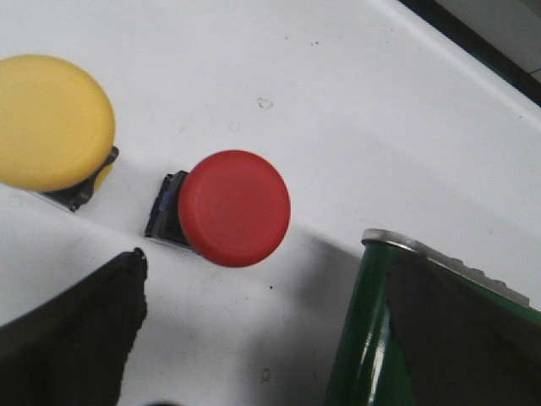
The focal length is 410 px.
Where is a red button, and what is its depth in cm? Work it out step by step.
Position in the image: (233, 199)
Edges: (234, 150), (234, 266)
Span in the image = 266 - 150 = 116 px
True span ≈ 3.8 cm
Depth = focal length · true span / span in the image = 410 · 3.8 / 116 = 13.4 cm
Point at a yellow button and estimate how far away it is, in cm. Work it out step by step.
Position in the image: (57, 117)
Edges: (57, 58), (57, 189)
Span in the image = 189 - 58 = 131 px
True span ≈ 3.8 cm
Depth = focal length · true span / span in the image = 410 · 3.8 / 131 = 11.9 cm
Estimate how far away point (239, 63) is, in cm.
22.9
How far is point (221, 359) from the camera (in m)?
0.201
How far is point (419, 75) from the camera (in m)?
0.283
